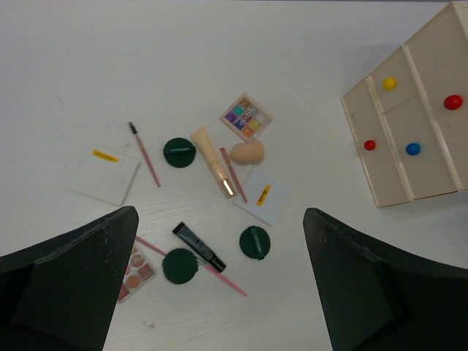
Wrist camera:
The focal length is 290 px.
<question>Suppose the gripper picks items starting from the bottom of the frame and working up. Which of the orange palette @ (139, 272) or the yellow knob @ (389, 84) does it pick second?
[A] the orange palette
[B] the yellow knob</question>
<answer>B</answer>
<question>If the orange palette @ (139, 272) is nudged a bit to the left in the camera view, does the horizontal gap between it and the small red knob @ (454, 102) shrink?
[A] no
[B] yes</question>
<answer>A</answer>
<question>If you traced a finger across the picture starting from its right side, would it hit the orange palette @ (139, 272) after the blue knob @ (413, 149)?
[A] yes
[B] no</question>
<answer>A</answer>
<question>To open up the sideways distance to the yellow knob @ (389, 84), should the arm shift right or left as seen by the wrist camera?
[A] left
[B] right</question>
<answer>A</answer>
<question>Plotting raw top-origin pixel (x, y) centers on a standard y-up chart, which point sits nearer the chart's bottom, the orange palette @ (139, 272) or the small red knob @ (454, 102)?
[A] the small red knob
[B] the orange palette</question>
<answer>A</answer>
